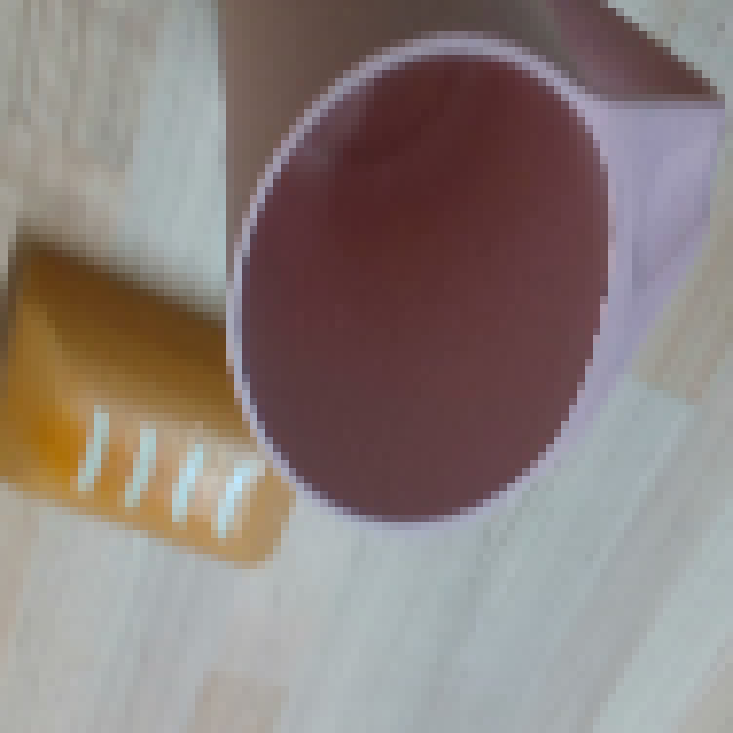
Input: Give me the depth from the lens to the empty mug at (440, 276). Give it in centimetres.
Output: approximately 24.1 centimeters
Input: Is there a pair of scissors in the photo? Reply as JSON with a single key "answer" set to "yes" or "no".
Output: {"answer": "no"}
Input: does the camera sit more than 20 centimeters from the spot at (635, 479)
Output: yes
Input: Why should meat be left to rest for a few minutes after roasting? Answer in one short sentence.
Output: Resting helps the meat keep its juices when it is cut.
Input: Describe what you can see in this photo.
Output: A pinkish cup with a wide round opening and a reddish-brown inside is seen close up. Next to it is a block-like object marked with a row of short pale stripes. Both are on a light surface with a wood-plank pattern, and the picture is rather blurry.
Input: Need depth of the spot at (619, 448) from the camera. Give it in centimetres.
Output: approximately 33.9 centimeters
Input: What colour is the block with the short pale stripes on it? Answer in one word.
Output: Orange
